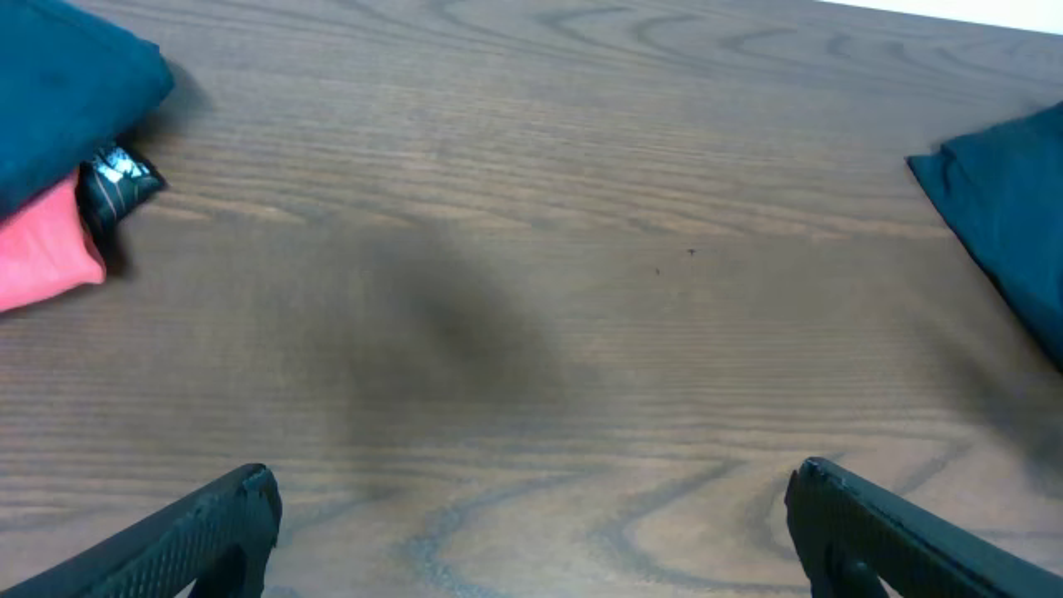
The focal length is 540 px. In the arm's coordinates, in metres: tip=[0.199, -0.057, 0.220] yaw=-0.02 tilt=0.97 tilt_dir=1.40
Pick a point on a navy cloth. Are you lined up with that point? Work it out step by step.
Navy cloth: pixel (87, 80)
Going straight down, the gripper lands at: (441, 560)
Error right in the image: about -0.226 m
Error up in the image: about 0.237 m
Image right, in the arm's axes = (cos(yaw), sin(yaw)) = (cos(-0.02), sin(-0.02)) = (1.000, -0.020)
Image up, in the arm's axes = (-sin(yaw), cos(yaw)) = (0.020, 1.000)
Move = error right * image right + error up * image up = -0.226 * (1.000, -0.020) + 0.237 * (0.020, 1.000) = (-0.221, 0.242) m
Goal = tip + move = (0.199, -0.057) + (-0.221, 0.242) = (-0.022, 0.185) m
Distance to move = sqrt((-0.221)^2 + 0.242^2) = 0.328 m
Lined up (within 0.02 m)? 0.328 >= 0.02, so no
